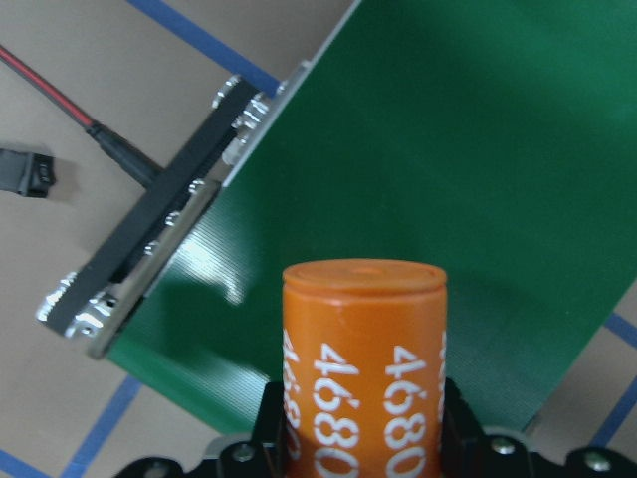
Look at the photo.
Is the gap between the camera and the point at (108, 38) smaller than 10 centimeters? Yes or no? No
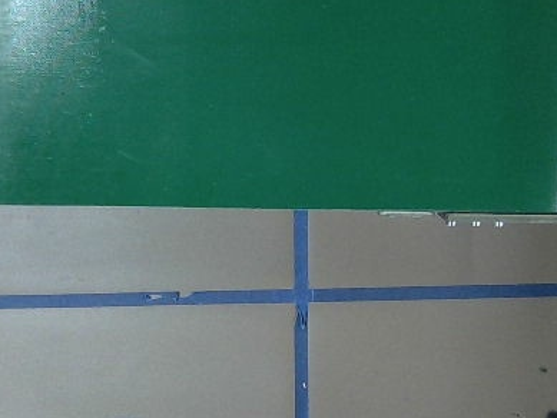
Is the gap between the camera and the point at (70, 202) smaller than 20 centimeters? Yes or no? No
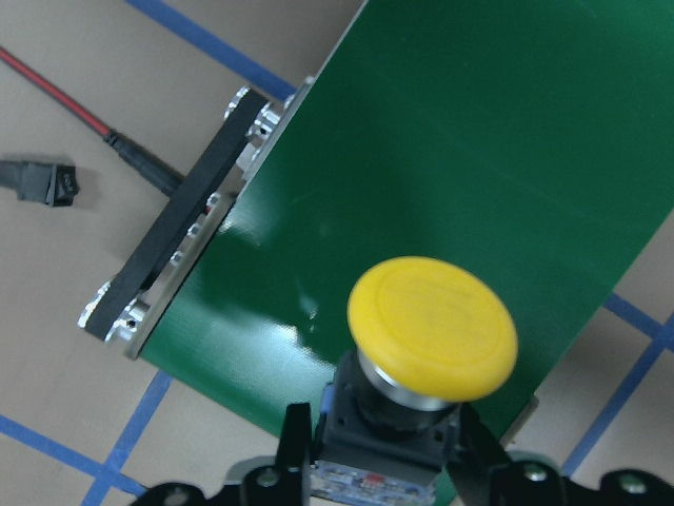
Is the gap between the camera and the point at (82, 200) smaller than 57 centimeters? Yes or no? Yes
